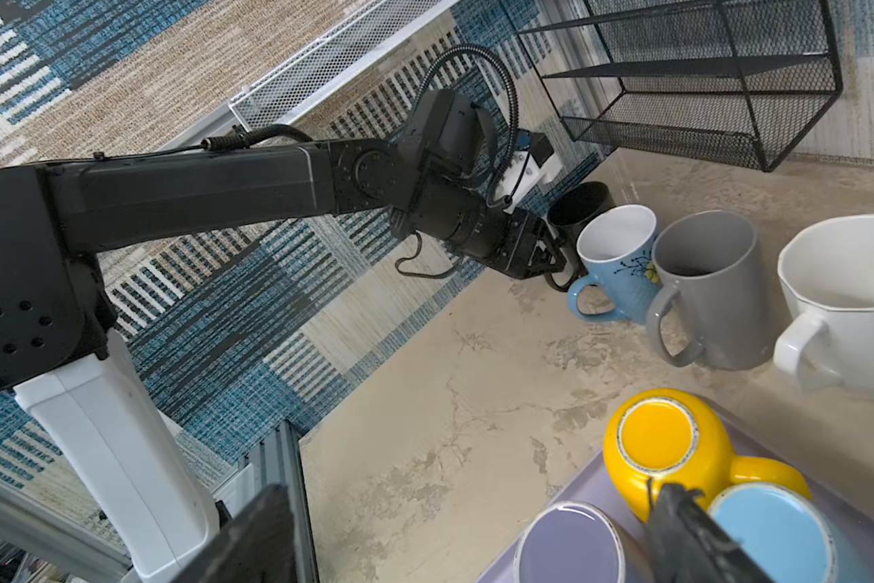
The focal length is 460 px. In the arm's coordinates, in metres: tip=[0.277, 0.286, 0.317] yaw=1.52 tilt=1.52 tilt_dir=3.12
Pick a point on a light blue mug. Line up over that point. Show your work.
Light blue mug: at (629, 270)
Going straight down, the gripper lands: below the image
Error right in the image ≈ 0.066 m
Error up in the image ≈ 0.315 m
Image right, in the arm's axes = (cos(yaw), sin(yaw)) = (cos(1.52), sin(1.52)) = (0.051, 0.999)
Image up, in the arm's axes = (-sin(yaw), cos(yaw)) = (-0.999, 0.051)
Move = error right × image right + error up × image up = 0.066 × (0.051, 0.999) + 0.315 × (-0.999, 0.051) = (-0.311, 0.082) m
Target = tip + move = (0.277, 0.286) + (-0.311, 0.082) = (-0.034, 0.368) m
Distance to move = √((-0.311)² + 0.082²) = 0.322 m
Lined up to begin with (within 0.02 m)? 0.322 ≥ 0.02, so no
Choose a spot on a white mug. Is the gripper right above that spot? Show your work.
White mug: at (860, 268)
Going straight down, the gripper lands: below the image
Error right in the image ≈ 0.208 m
Error up in the image ≈ 0.221 m
Image right, in the arm's axes = (cos(yaw), sin(yaw)) = (cos(1.52), sin(1.52)) = (0.051, 0.999)
Image up, in the arm's axes = (-sin(yaw), cos(yaw)) = (-0.999, 0.051)
Move = error right × image right + error up × image up = 0.208 × (0.051, 0.999) + 0.221 × (-0.999, 0.051) = (-0.210, 0.219) m
Target = tip + move = (0.277, 0.286) + (-0.210, 0.219) = (0.067, 0.505) m
Distance to move = √((-0.210)² + 0.219²) = 0.303 m
Lined up (within 0.02 m)? 0.303 ≥ 0.02, so no
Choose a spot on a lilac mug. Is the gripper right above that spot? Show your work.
Lilac mug: at (584, 582)
Going straight down, the gripper lands: below the image
Error right in the image ≈ -0.038 m
Error up in the image ≈ 0.086 m
Image right, in the arm's axes = (cos(yaw), sin(yaw)) = (cos(1.52), sin(1.52)) = (0.051, 0.999)
Image up, in the arm's axes = (-sin(yaw), cos(yaw)) = (-0.999, 0.051)
Move = error right × image right + error up × image up = -0.038 × (0.051, 0.999) + 0.086 × (-0.999, 0.051) = (-0.088, -0.034) m
Target = tip + move = (0.277, 0.286) + (-0.088, -0.034) = (0.189, 0.252) m
Distance to move = √((-0.088)² + (-0.034)²) = 0.094 m
Lined up (within 0.02 m)? 0.094 ≥ 0.02, so no
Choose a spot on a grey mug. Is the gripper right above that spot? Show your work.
Grey mug: at (706, 248)
Going straight down, the gripper lands: below the image
Error right in the image ≈ 0.134 m
Error up in the image ≈ 0.302 m
Image right, in the arm's axes = (cos(yaw), sin(yaw)) = (cos(1.52), sin(1.52)) = (0.051, 0.999)
Image up, in the arm's axes = (-sin(yaw), cos(yaw)) = (-0.999, 0.051)
Move = error right × image right + error up × image up = 0.134 × (0.051, 0.999) + 0.302 × (-0.999, 0.051) = (-0.295, 0.149) m
Target = tip + move = (0.277, 0.286) + (-0.295, 0.149) = (-0.018, 0.435) m
Distance to move = √((-0.295)² + 0.149²) = 0.330 m
Lined up (within 0.02 m)? 0.330 ≥ 0.02, so no
